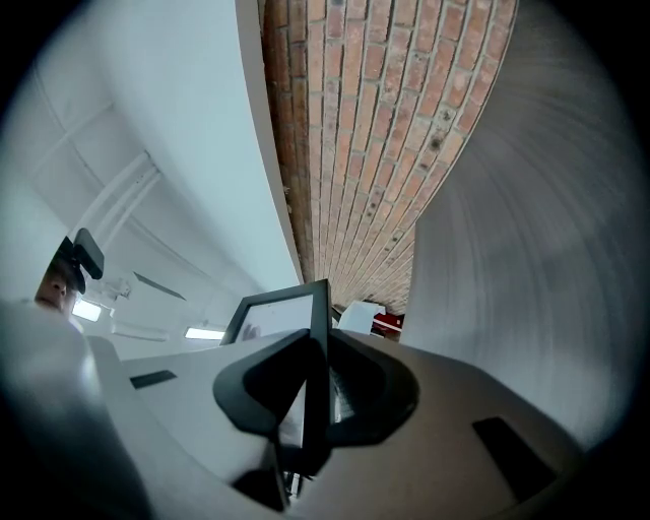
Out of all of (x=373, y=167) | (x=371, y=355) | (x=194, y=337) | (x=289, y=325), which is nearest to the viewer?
(x=371, y=355)

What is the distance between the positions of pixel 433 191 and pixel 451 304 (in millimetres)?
454

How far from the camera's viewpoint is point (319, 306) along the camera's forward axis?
0.434 feet

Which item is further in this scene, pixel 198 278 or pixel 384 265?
pixel 198 278

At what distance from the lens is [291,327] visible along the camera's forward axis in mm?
126

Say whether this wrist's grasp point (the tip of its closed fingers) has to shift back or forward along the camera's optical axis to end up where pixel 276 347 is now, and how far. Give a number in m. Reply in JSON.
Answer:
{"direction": "back", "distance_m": 0.030}

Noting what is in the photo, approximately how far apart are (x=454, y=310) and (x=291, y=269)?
142.0 cm

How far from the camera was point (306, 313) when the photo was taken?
13.1 cm

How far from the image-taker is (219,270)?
2592 mm

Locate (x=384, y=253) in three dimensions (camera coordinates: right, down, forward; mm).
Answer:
(394, -17, 950)

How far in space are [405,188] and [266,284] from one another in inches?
121.74

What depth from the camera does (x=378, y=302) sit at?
1748 mm

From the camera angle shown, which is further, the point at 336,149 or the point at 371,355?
the point at 336,149

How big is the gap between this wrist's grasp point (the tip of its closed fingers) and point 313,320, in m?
0.019

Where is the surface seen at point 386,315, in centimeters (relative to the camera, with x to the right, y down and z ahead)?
(80.7, 75.8, 180.9)

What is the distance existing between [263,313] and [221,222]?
1468 mm

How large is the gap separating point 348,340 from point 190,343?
10.962 feet

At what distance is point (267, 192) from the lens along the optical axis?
70.4 centimetres

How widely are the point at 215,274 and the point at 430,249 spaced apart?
10.382 ft

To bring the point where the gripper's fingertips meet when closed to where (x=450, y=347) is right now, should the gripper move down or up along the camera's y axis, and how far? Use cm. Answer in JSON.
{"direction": "down", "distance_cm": 11.4}

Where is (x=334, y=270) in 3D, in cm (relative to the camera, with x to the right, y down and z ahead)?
(11.2, 14.3, 149.0)

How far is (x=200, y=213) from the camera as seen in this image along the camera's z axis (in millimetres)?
1310

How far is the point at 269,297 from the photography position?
15.3cm

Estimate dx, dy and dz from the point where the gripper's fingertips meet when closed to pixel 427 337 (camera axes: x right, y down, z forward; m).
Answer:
(0.247, 0.136, 0.184)

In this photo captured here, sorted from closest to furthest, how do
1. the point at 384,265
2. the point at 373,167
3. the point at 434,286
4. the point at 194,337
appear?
the point at 434,286, the point at 373,167, the point at 384,265, the point at 194,337

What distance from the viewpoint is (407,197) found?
574 mm
